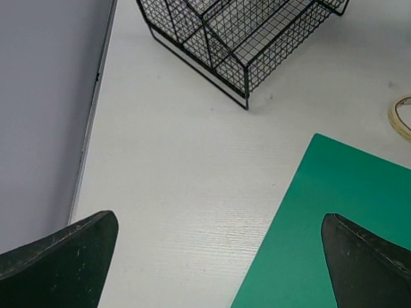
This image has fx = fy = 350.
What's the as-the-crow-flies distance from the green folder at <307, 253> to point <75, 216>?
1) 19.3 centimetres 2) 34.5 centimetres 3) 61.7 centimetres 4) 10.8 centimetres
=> 2) 34.5 centimetres
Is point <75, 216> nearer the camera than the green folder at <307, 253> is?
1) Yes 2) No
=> 2) No
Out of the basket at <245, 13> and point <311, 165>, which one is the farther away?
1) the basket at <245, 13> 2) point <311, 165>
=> 1) the basket at <245, 13>
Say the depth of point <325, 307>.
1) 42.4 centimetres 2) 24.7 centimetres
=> 1) 42.4 centimetres
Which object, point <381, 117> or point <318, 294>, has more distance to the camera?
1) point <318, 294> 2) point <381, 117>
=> 2) point <381, 117>
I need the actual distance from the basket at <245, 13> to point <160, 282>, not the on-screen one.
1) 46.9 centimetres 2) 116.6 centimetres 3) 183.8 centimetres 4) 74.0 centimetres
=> 1) 46.9 centimetres
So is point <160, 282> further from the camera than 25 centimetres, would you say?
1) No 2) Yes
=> 2) Yes
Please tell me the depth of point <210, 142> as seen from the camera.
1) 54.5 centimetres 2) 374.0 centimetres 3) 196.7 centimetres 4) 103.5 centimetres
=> 1) 54.5 centimetres
